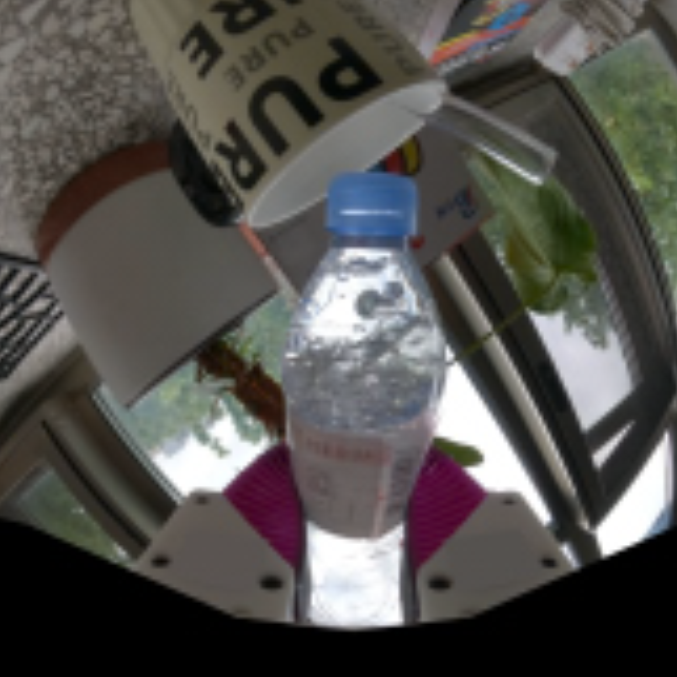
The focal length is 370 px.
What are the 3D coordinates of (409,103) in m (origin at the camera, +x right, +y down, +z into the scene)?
(0.021, -0.069, 0.091)

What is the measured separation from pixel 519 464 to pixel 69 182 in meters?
0.93

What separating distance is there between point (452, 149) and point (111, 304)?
1.055 feet

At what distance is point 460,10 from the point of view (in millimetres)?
218

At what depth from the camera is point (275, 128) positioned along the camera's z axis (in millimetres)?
83

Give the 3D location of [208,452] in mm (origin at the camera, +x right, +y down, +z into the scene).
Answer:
(-246, 220, 646)

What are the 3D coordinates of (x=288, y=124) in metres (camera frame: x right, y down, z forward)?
(-0.013, -0.054, 0.081)

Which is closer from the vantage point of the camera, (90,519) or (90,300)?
(90,300)

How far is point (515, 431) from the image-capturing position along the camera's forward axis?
728mm

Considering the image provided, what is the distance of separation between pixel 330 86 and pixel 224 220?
10.7 cm

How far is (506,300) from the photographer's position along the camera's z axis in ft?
1.93

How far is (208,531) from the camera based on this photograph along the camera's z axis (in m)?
0.09

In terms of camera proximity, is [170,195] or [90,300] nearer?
[90,300]

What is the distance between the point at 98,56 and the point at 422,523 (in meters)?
0.24

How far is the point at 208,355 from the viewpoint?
0.27 m

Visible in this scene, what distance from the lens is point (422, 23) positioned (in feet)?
0.87

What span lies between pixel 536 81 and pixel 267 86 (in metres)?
0.85

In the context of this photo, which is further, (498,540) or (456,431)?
(456,431)

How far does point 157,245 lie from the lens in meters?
0.21

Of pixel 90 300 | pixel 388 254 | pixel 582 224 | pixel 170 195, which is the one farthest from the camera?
pixel 582 224

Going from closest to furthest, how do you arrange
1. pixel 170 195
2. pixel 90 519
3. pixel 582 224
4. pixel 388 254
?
pixel 388 254 < pixel 170 195 < pixel 582 224 < pixel 90 519

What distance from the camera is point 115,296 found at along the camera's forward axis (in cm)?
19.7

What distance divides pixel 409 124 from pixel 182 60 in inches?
3.91
